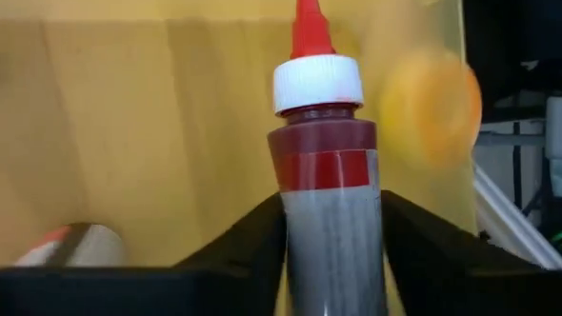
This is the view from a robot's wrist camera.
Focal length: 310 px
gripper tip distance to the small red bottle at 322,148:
35 mm.
